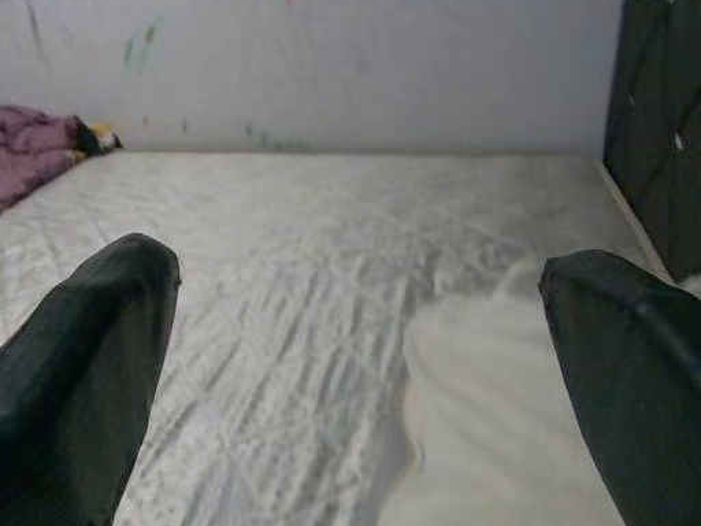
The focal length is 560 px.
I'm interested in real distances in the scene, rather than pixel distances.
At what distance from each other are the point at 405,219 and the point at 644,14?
0.53m

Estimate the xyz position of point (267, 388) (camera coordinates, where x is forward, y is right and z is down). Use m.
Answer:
(0.657, -0.098, 0.147)

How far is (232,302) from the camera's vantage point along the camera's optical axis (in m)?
0.82

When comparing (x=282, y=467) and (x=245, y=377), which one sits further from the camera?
(x=245, y=377)

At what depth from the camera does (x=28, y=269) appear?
94.4 cm

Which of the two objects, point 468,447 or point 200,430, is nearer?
point 468,447

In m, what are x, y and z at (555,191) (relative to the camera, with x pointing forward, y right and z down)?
(1.098, 0.393, -0.139)

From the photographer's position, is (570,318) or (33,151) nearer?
(570,318)

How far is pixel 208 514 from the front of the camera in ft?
1.68

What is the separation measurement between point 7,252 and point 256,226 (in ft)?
1.55

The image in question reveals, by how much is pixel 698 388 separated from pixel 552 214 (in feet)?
3.29

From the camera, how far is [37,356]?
6.1cm

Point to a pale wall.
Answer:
(290, 29)

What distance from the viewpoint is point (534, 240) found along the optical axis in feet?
3.07

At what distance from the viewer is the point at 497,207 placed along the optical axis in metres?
1.05

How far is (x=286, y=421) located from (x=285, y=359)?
0.342ft

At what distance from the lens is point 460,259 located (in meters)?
0.89

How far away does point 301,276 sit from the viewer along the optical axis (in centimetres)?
87.5
